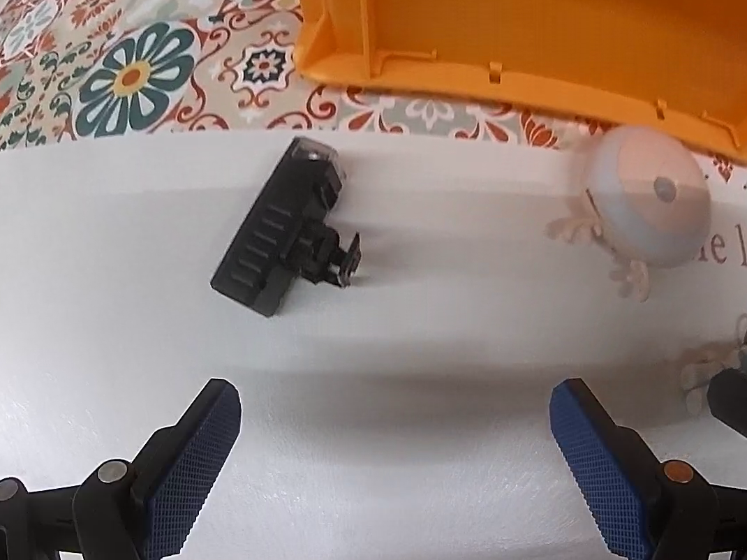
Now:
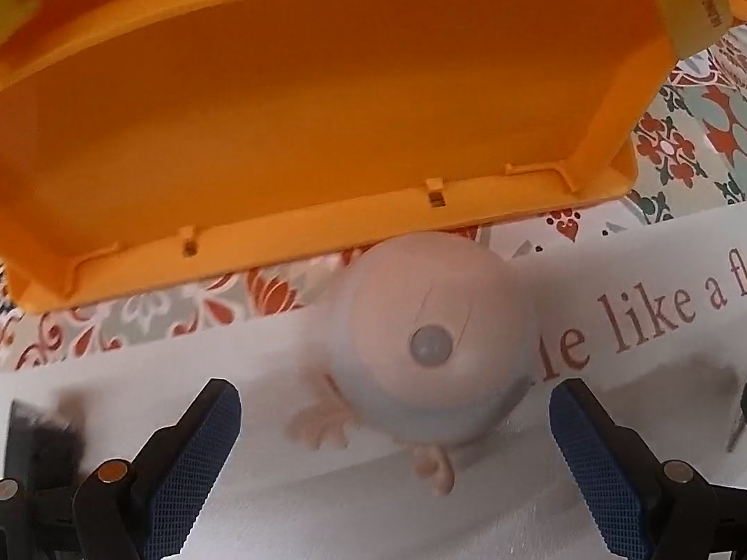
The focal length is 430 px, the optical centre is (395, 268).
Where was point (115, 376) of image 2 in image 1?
[399, 152]
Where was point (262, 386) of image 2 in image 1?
[532, 190]
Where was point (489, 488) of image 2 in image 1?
[657, 317]
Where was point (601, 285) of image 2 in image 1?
[739, 218]
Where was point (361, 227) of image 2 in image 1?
[613, 111]
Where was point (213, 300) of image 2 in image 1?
[493, 123]
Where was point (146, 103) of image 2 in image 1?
out of view
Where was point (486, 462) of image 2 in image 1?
[659, 298]
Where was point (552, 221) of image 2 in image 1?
[716, 163]
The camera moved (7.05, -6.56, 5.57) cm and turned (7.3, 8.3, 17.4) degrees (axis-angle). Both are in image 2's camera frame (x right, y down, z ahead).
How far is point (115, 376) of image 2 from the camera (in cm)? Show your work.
Same point in image 1: (399, 152)
Lens distortion: too large to triangulate
Estimated depth ≈ 14.2 cm
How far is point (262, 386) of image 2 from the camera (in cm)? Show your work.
Same point in image 1: (532, 190)
Lens distortion: too large to triangulate
Estimated depth ≈ 14.6 cm
